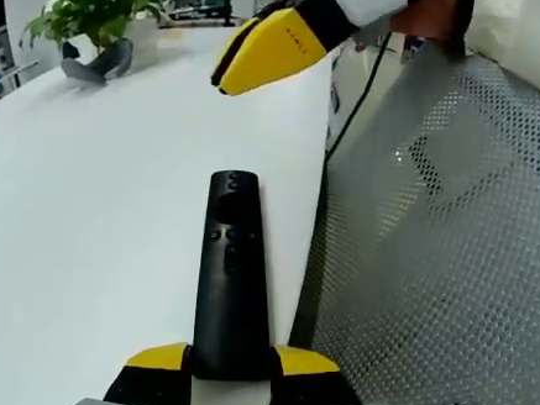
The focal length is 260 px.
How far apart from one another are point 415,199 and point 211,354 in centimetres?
14.4

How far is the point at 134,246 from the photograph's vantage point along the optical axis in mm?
163

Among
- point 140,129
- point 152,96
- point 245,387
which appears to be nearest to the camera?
point 245,387

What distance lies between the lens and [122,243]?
16.4 centimetres

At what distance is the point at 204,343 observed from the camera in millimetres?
105

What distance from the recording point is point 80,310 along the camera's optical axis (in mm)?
121

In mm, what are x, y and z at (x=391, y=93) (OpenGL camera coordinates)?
(112, 99, -204)

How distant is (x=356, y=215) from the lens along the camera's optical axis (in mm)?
186

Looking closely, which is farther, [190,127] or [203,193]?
[190,127]

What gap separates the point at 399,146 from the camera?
177mm

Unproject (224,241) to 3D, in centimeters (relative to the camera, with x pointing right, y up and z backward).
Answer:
(-2.5, -2.1, -13.8)

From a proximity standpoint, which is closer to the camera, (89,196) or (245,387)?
(245,387)

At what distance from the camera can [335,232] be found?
19.7 cm

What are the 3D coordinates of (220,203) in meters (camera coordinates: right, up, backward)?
(-0.031, 0.000, -0.162)

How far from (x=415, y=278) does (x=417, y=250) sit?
0.02 meters

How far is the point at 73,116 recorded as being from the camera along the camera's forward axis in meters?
0.32

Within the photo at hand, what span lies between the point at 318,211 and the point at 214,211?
3.90 inches

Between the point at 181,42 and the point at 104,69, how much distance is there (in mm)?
438

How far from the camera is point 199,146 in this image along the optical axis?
26.0cm

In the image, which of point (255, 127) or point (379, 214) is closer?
point (379, 214)

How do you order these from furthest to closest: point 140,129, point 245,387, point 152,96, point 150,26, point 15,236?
point 150,26
point 152,96
point 140,129
point 15,236
point 245,387

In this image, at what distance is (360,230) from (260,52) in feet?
0.43

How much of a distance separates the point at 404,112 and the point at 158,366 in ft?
0.74
